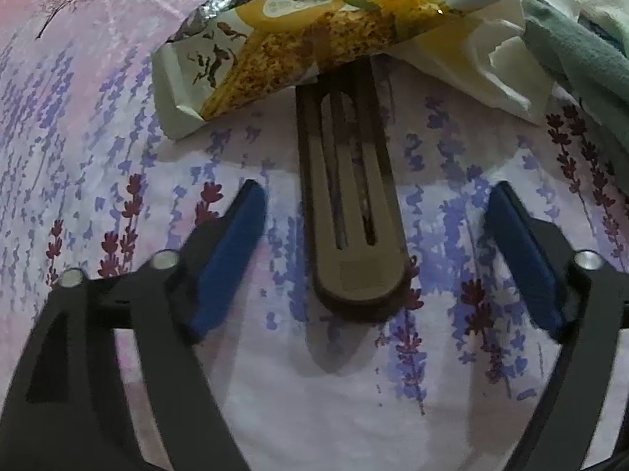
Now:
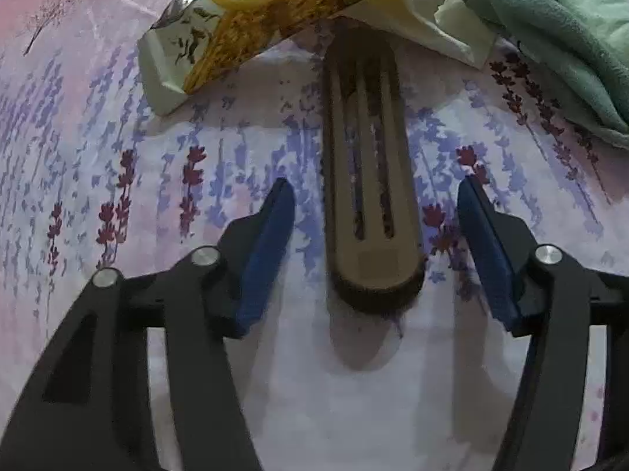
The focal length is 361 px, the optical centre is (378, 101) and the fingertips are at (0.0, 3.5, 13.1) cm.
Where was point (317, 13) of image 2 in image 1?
[363, 47]
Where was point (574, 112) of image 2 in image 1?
out of view
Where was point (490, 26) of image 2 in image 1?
[553, 78]
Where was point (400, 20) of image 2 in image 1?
[457, 68]
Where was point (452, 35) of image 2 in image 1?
[513, 88]
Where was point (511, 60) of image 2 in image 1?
[569, 114]
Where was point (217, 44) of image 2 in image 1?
[243, 69]
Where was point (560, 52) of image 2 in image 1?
[625, 118]
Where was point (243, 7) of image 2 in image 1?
[275, 29]
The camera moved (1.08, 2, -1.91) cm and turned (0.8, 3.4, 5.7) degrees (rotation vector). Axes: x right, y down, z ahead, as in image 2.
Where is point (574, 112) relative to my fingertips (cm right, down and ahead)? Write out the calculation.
In image 1: out of view, so can't triangulate
Depth by eye ≈ 13.9 cm
Right of the camera ≈ 8.5 cm
Down from the camera ≈ 0.5 cm
From the fingertips = (right, down, depth) − fingertips = (8.5, 0.5, 13.9) − (0.0, 3.5, 13.1) = (8.5, -3.0, 0.8) cm
If I closed now, would that point be between the fingertips? no
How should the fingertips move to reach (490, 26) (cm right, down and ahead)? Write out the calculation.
In image 1: (553, 78)
Lens distortion: large, but it has little effect on this depth
With the camera's turn undone = (553, 78) rotated by (-0.8, -3.4, -5.7) degrees = (524, 68)
Disparity in y = 68 − 26 = 42 px
Pixels from centre = 68 − 101 = -33 px
Depth = (focal length × move down − pixels from centre × move ahead) / disparity = (361 × 2 − (-33) × (-1.91)) / 42 = (722 − 63.03) / 42 = 658.97 / 42 = 15.7 cm
Right of the camera ≈ 5.1 cm
Down from the camera ≈ -3.4 cm
From the fingertips = (right, down, depth) − fingertips = (5.1, -3.4, 15.7) − (0.0, 3.5, 13.1) = (5.1, -6.9, 2.6) cm
If I closed now, would that point be between the fingertips? no
